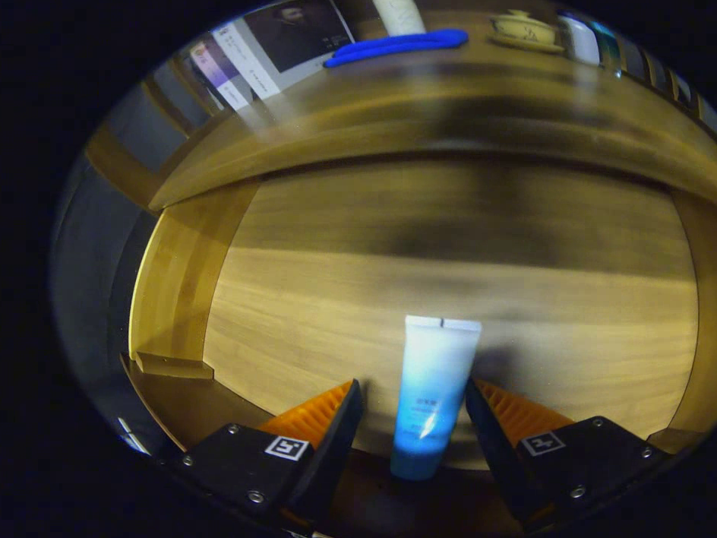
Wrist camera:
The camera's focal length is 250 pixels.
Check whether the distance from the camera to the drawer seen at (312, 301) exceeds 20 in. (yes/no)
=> no
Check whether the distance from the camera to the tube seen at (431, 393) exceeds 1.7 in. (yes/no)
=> yes
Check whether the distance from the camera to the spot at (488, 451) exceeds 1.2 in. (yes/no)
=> yes
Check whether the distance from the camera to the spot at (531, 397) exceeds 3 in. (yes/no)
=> yes
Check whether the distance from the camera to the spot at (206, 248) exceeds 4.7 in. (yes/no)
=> yes
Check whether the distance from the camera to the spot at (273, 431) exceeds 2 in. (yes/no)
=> yes
